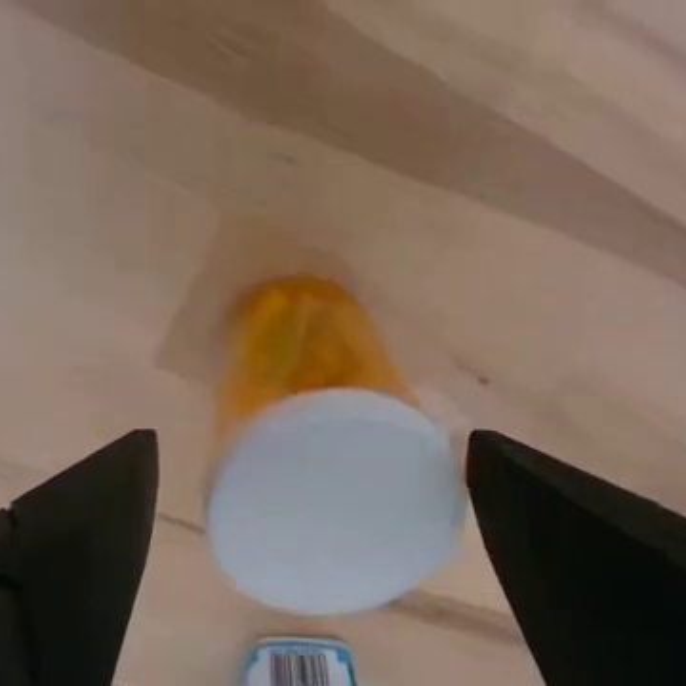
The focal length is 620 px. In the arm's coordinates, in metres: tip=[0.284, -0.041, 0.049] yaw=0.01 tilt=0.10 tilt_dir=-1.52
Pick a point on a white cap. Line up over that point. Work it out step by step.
White cap: pixel (336, 502)
Where the gripper would land: (321, 450)
Error right in the picture: about 0.002 m
Error up in the picture: about -0.005 m
Picture right, in the arm's axes = (cos(yaw), sin(yaw)) = (cos(0.01), sin(0.01)) = (1.000, 0.010)
Picture up, in the arm's axes = (-sin(yaw), cos(yaw)) = (-0.010, 1.000)
Move = error right * picture right + error up * picture up = 0.002 * (1.000, 0.010) + (-0.005) * (-0.010, 1.000) = (0.002, -0.005) m
Target = tip + move = (0.284, -0.041) + (0.002, -0.005) = (0.286, -0.046) m
Length of the move = sqrt(0.002^2 + (-0.005)^2) = 0.005 m
Lined up before moving (within 0.02 m)? 0.005 < 0.02, so yes
